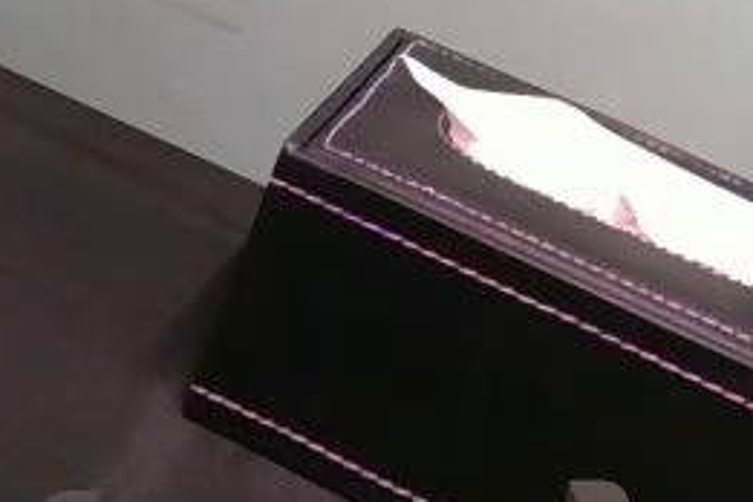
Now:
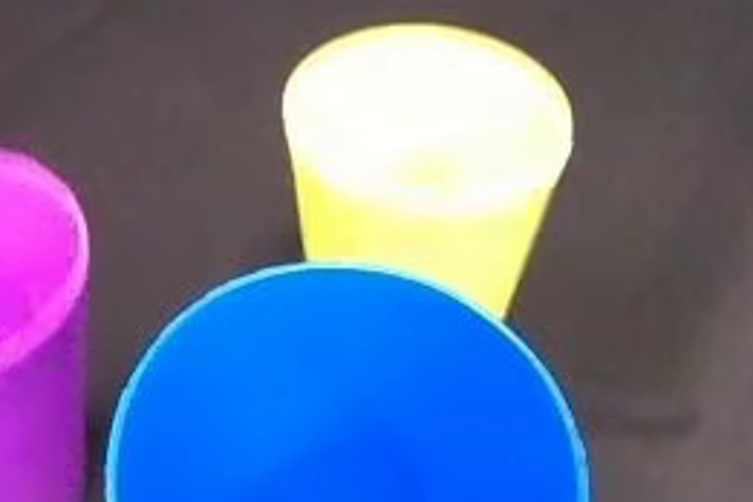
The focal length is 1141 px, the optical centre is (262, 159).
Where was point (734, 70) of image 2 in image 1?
[129, 285]
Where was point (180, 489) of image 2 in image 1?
out of view
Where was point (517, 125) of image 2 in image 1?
out of view
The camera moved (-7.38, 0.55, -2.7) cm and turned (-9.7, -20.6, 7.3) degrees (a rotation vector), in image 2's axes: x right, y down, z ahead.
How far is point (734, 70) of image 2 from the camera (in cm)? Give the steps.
Same point in image 1: (129, 285)
Lens distortion: small
Without the rotation = (129, 285) rotated by (9.7, 20.6, -7.3) degrees = (550, 80)
Parallax in x = 550 - 734 = -184 px
Pixels from centre = 550 - 262 = 288 px
Depth = (focal length * move right - pixels from centre * move ahead) / parallax = (1141 * (-7.38) - 288 * (-2.7)) / (-184) = (-8420.58 - (-777.6)) / (-184) = -7642.98 / (-184) = 41.5 cm
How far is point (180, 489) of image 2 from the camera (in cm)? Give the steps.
Same point in image 1: out of view, so can't triangulate
Depth ~ 17.2 cm
